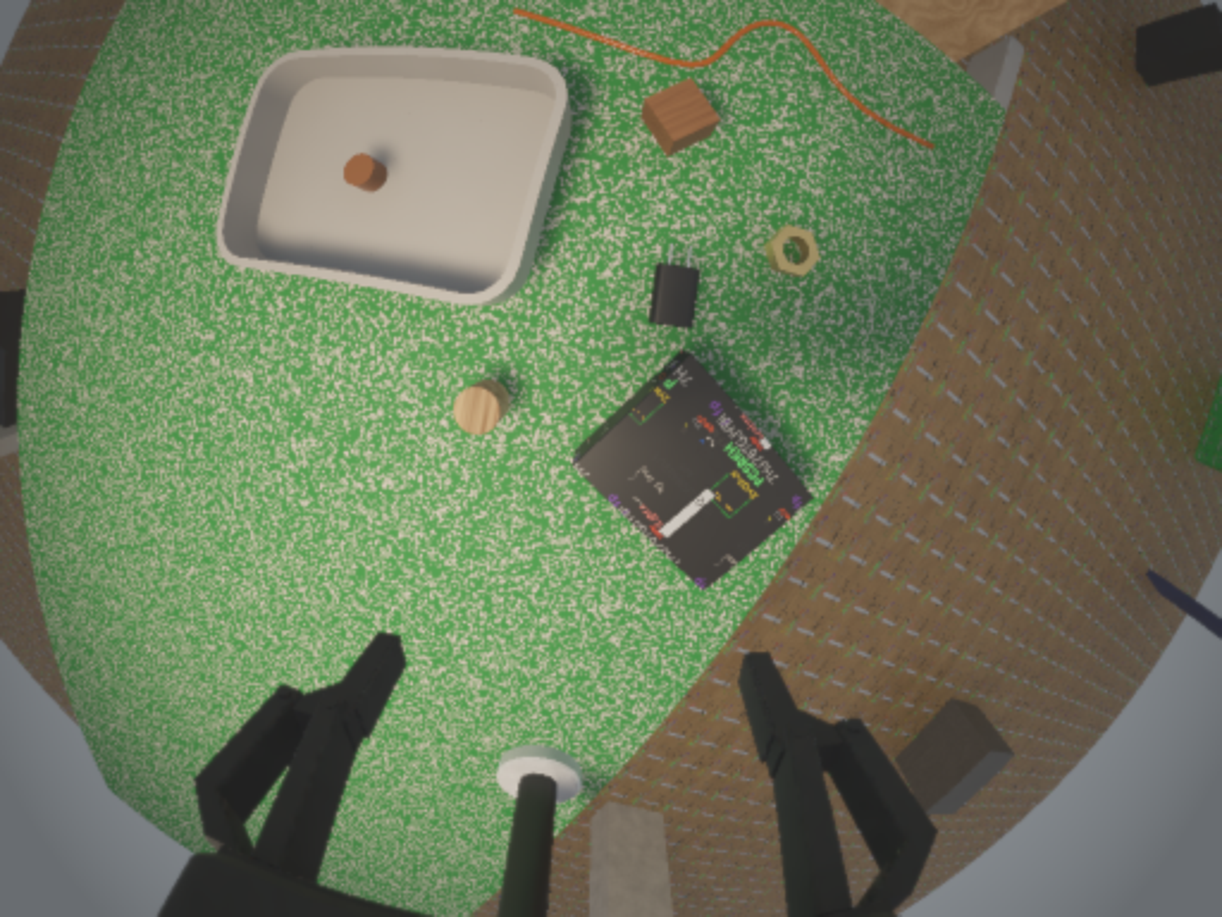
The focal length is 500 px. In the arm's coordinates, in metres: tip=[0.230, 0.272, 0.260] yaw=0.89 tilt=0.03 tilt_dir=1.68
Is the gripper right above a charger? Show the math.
Charger: pixel (674, 292)
Spot straight below the gripper: (588, 465)
Error right in the picture ≈ 0.052 m
Error up in the picture ≈ 0.113 m
Picture right, in the arm's axes = (cos(yaw), sin(yaw)) = (cos(0.89), sin(0.89)) = (0.629, 0.777)
Picture up, in the arm's axes = (-sin(yaw), cos(yaw)) = (-0.777, 0.629)
Move = error right × picture right + error up × picture up = 0.052 × (0.629, 0.777) + 0.113 × (-0.777, 0.629) = (-0.055, 0.111) m
Goal = tip + move = (0.230, 0.272) + (-0.055, 0.111) = (0.175, 0.383) m
Length of the move = √((-0.055)² + 0.111²) = 0.124 m
Lined up (within 0.02 m)? 0.124 ≥ 0.02, so no
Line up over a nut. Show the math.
Nut: pixel (800, 242)
Spot straight below the gripper: (588, 465)
Error right in the picture ≈ 0.141 m
Error up in the picture ≈ 0.158 m
Picture right, in the arm's axes = (cos(yaw), sin(yaw)) = (cos(0.89), sin(0.89)) = (0.629, 0.777)
Picture up, in the arm's axes = (-sin(yaw), cos(yaw)) = (-0.777, 0.629)
Move = error right × picture right + error up × picture up = 0.141 × (0.629, 0.777) + 0.158 × (-0.777, 0.629) = (-0.034, 0.209) m
Goal = tip + move = (0.230, 0.272) + (-0.034, 0.209) = (0.196, 0.481) m
Length of the move = √((-0.034)² + 0.209²) = 0.212 m
Lined up before the move (within 0.02 m)? 0.212 ≥ 0.02, so no
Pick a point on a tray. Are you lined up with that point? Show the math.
Tray: pixel (433, 161)
Spot straight below the gripper: (588, 465)
Error right in the picture ≈ -0.119 m
Error up in the picture ≈ 0.209 m
Picture right, in the arm's axes = (cos(yaw), sin(yaw)) = (cos(0.89), sin(0.89)) = (0.629, 0.777)
Picture up, in the arm's axes = (-sin(yaw), cos(yaw)) = (-0.777, 0.629)
Move = error right × picture right + error up × picture up = -0.119 × (0.629, 0.777) + 0.209 × (-0.777, 0.629) = (-0.237, 0.039) m
Goal = tip + move = (0.230, 0.272) + (-0.237, 0.039) = (-0.007, 0.311) m
Length of the move = √((-0.237)² + 0.039²) = 0.240 m
Lined up (within 0.02 m)? 0.240 ≥ 0.02, so no
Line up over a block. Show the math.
Block: pixel (679, 118)
Spot straight below the gripper: (588, 465)
Error right in the picture ≈ 0.048 m
Error up in the picture ≈ 0.228 m
Picture right, in the arm's axes = (cos(yaw), sin(yaw)) = (cos(0.89), sin(0.89)) = (0.629, 0.777)
Picture up, in the arm's axes = (-sin(yaw), cos(yaw)) = (-0.777, 0.629)
Move = error right × picture right + error up × picture up = 0.048 × (0.629, 0.777) + 0.228 × (-0.777, 0.629) = (-0.147, 0.181) m
Goal = tip + move = (0.230, 0.272) + (-0.147, 0.181) = (0.083, 0.453) m
Length of the move = √((-0.147)² + 0.181²) = 0.233 m
Lined up before the move (within 0.02 m)? 0.233 ≥ 0.02, so no
